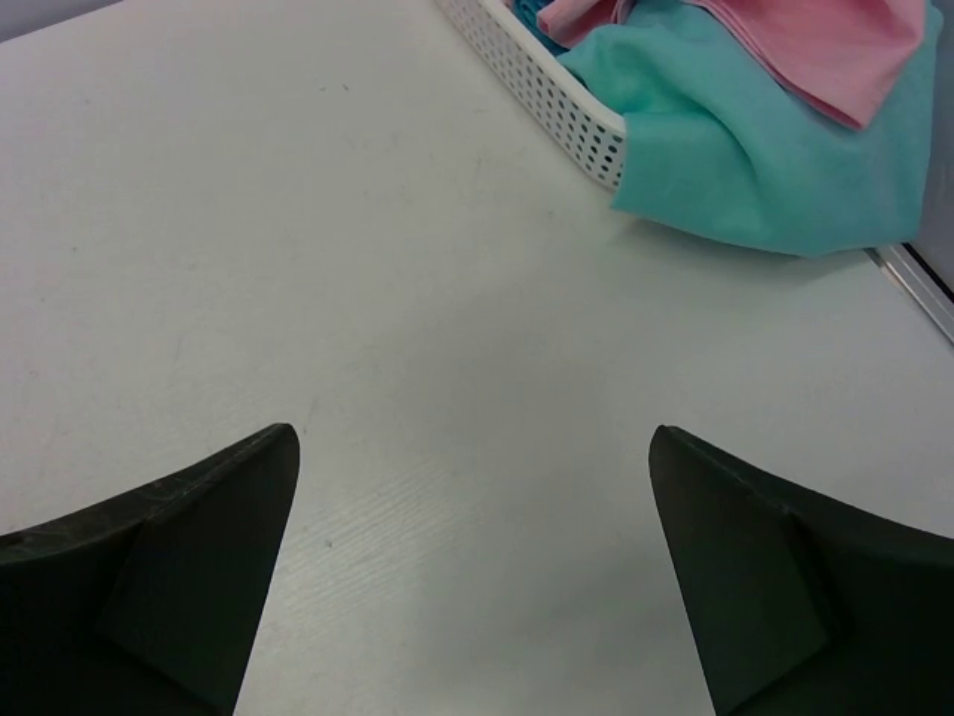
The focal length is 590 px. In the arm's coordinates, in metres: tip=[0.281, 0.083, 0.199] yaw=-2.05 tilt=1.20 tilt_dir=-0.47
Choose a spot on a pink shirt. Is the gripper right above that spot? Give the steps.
Pink shirt: at (805, 38)
Where the gripper would land: (479, 503)
Error right in the picture ≈ 0.185 m
Error up in the picture ≈ 0.244 m
Picture right, in the arm's axes = (cos(yaw), sin(yaw)) = (cos(-2.05), sin(-2.05)) = (-0.461, -0.887)
Picture up, in the arm's axes = (-sin(yaw), cos(yaw)) = (0.887, -0.461)
Move = error right × picture right + error up × picture up = 0.185 × (-0.461, -0.887) + 0.244 × (0.887, -0.461) = (0.131, -0.277) m
Target = tip + move = (0.281, 0.083) + (0.131, -0.277) = (0.412, -0.194) m
Length of the move = √(0.131² + (-0.277)²) = 0.306 m
Lined up (within 0.02 m)? 0.306 ≥ 0.02, so no
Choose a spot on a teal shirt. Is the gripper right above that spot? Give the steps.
Teal shirt: at (746, 142)
Where the gripper would land: (479, 503)
Error right in the picture ≈ 0.144 m
Error up in the picture ≈ 0.177 m
Picture right, in the arm's axes = (cos(yaw), sin(yaw)) = (cos(-2.05), sin(-2.05)) = (-0.461, -0.887)
Picture up, in the arm's axes = (-sin(yaw), cos(yaw)) = (0.887, -0.461)
Move = error right × picture right + error up × picture up = 0.144 × (-0.461, -0.887) + 0.177 × (0.887, -0.461) = (0.091, -0.209) m
Target = tip + move = (0.281, 0.083) + (0.091, -0.209) = (0.372, -0.126) m
Length of the move = √(0.091² + (-0.209)²) = 0.228 m
Lined up (within 0.02 m)? 0.228 ≥ 0.02, so no
